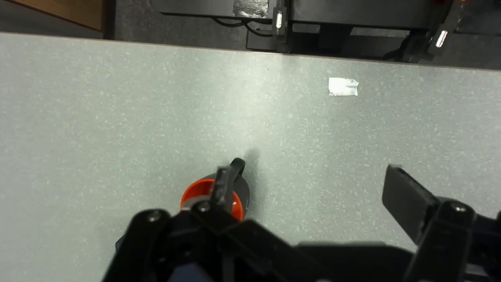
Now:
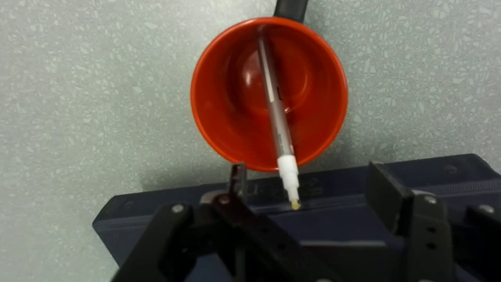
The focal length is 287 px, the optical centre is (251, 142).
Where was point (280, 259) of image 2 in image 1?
on the gripper
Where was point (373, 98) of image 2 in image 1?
[275, 215]
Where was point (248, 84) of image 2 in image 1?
hidden
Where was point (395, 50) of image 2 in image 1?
[287, 195]
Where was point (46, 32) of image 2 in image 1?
[126, 139]
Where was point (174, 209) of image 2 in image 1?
on the gripper
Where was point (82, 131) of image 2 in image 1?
[123, 189]
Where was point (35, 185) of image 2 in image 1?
[84, 211]
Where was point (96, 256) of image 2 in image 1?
[100, 265]
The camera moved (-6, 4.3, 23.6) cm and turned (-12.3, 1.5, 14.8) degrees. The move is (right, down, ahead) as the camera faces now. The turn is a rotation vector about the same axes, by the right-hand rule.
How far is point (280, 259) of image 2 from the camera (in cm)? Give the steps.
In image 1: it moves with the camera, so can't triangulate
Depth by eye ≈ 8.0 cm
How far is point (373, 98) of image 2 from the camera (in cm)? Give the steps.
In image 1: (275, 215)
Lens distortion: small
With the camera's turn undone = (275, 215) rotated by (12.3, -1.5, -14.8) degrees = (276, 145)
Parallax in x = 276 - 373 = -97 px
Pixels from centre = 276 - 251 = 25 px
Depth = (focal length × move right - pixels from centre × move ahead) / parallax = (287 × (-6) - 25 × 23.6) / (-97) = (-1722 - 590) / (-97) = -2312 / (-97) = 23.8 cm
